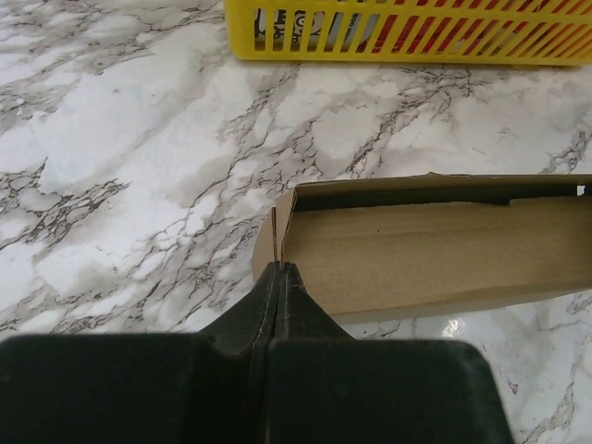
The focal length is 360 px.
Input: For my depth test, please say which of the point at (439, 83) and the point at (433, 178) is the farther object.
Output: Probably the point at (439, 83).
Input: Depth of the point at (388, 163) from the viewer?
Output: Its depth is about 29.6 cm.
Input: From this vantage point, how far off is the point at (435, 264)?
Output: 16.4 cm from the camera.
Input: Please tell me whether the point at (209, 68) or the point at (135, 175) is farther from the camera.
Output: The point at (209, 68) is the farther one.
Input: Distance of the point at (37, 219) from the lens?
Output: Maybe 23.2 cm.
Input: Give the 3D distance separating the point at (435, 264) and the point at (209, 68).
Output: It comes to 24.2 cm.
